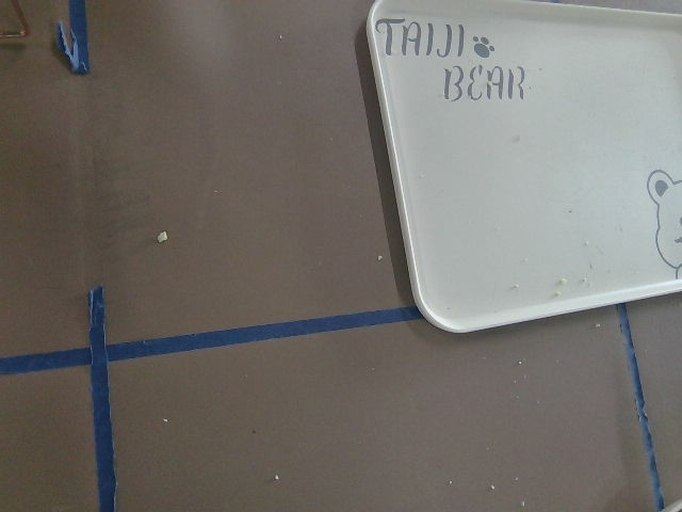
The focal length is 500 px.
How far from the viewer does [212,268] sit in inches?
12.38

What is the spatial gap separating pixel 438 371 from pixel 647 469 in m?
0.204

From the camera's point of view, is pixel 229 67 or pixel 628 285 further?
pixel 628 285

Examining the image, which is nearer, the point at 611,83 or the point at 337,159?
the point at 337,159

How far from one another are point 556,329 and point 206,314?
0.879ft

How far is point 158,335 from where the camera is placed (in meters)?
0.298

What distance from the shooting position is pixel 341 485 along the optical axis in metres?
0.318

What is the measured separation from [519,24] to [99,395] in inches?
16.95

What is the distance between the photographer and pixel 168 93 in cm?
32.4

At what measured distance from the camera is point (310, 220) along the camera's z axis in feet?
1.116

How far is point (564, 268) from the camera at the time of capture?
40.1 centimetres

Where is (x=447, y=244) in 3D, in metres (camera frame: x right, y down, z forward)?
(0.079, -0.011, 0.370)

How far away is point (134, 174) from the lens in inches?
12.16

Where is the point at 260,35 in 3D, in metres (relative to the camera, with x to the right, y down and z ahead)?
(-0.057, -0.158, 0.351)

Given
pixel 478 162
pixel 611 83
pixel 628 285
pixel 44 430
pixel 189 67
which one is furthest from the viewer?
pixel 611 83

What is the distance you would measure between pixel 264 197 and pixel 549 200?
0.234 metres

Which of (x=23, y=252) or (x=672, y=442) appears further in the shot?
(x=672, y=442)

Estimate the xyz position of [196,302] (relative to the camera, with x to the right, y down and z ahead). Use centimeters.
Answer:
(-9.0, 2.7, 30.8)

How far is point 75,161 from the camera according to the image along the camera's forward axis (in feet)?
0.982

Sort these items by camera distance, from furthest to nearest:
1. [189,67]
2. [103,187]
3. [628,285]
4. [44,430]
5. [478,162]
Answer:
[628,285], [478,162], [189,67], [103,187], [44,430]

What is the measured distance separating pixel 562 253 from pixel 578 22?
0.219 m

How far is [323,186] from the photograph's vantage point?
1.140 feet

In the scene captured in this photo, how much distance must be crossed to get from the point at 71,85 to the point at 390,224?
22.5 centimetres
